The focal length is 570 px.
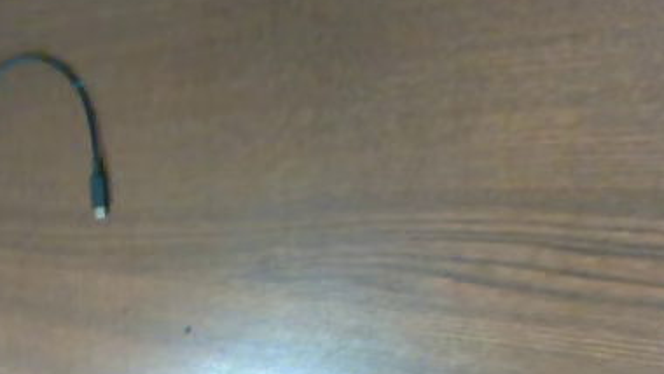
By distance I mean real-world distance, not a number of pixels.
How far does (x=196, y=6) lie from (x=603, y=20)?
0.235 metres

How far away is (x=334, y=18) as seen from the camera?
30.8cm

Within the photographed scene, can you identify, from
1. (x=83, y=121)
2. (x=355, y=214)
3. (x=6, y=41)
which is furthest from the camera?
(x=6, y=41)

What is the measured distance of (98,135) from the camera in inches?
16.26

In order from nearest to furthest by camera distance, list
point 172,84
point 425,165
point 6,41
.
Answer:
1. point 425,165
2. point 172,84
3. point 6,41

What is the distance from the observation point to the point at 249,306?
0.344 metres

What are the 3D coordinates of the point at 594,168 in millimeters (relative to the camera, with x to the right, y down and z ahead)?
(114, -8, 239)

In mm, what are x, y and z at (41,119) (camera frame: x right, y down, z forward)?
(-218, -50, 448)

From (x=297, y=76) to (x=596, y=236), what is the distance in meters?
0.177

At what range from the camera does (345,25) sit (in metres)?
0.305

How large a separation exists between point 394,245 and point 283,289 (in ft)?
0.253

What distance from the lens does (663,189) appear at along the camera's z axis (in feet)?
0.737

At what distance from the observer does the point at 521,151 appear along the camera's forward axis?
0.256m

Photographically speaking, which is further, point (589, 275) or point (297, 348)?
point (297, 348)

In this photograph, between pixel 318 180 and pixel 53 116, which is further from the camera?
pixel 53 116

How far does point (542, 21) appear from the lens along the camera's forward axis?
0.823 ft

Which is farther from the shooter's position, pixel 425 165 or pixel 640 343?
pixel 425 165

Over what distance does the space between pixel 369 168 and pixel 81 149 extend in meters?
0.236

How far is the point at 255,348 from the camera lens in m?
0.342

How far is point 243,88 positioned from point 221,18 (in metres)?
0.045

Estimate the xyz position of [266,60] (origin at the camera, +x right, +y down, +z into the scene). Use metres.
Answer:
(-0.036, -0.071, 0.333)

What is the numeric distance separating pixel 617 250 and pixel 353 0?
0.587 feet

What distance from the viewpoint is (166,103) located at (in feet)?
1.233
